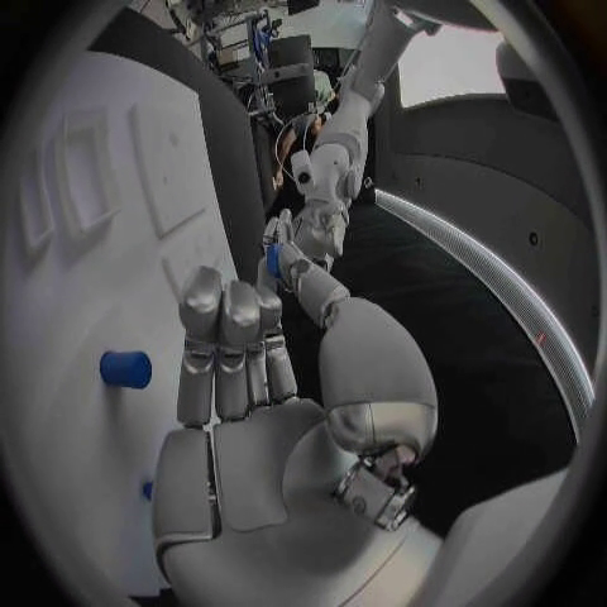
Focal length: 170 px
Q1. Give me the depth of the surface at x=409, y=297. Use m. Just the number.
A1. 1.119

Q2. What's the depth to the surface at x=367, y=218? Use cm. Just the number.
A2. 241.4

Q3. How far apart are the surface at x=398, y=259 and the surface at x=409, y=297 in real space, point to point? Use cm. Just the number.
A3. 50.8

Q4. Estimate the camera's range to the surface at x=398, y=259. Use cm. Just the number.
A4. 149.0

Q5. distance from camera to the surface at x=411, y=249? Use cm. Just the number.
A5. 159.8

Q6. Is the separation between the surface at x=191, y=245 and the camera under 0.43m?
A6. yes

